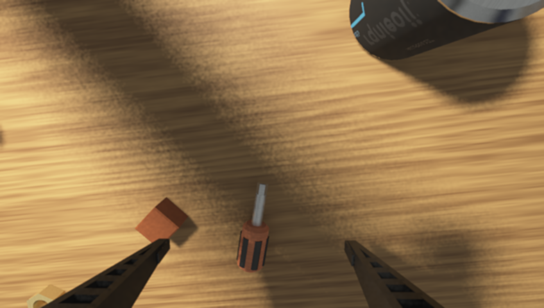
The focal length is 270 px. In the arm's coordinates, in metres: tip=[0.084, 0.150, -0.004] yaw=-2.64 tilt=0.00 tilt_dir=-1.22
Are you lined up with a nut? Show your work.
Nut: pixel (45, 296)
Where the gripper would land: (263, 196)
Error right in the image ~ -0.202 m
Error up in the image ~ -0.100 m
Image right, in the arm's axes = (cos(yaw), sin(yaw)) = (cos(-2.64), sin(-2.64)) = (-0.877, -0.481)
Image up, in the arm's axes = (-sin(yaw), cos(yaw)) = (0.481, -0.877)
Move = error right * image right + error up * image up = -0.202 * (-0.877, -0.481) + (-0.100) * (0.481, -0.877) = (0.129, 0.185) m
Goal = tip + move = (0.084, 0.150) + (0.129, 0.185) = (0.213, 0.335) m
Distance to move = sqrt(0.129**2 + 0.185**2) = 0.226 m
Lined up (within 0.02 m)? 0.226 >= 0.02, so no
